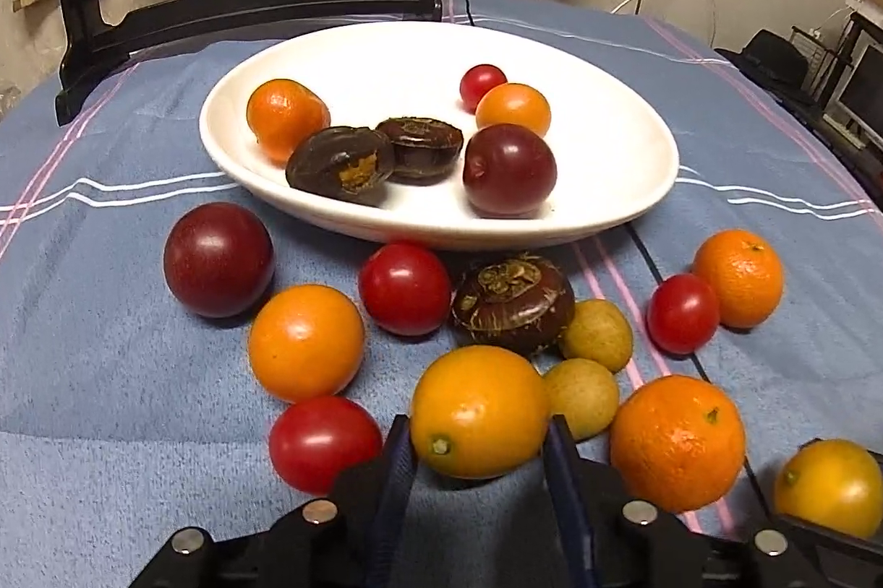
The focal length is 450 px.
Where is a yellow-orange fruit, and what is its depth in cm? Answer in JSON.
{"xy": [479, 412], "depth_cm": 10.1}
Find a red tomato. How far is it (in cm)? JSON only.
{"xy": [324, 442], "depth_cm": 10.2}
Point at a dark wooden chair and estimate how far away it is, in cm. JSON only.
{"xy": [254, 0], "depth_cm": 28.3}
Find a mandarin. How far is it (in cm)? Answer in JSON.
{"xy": [677, 442], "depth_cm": 11.0}
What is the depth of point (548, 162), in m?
0.169
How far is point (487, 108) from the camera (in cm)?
20.7
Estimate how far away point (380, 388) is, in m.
0.140
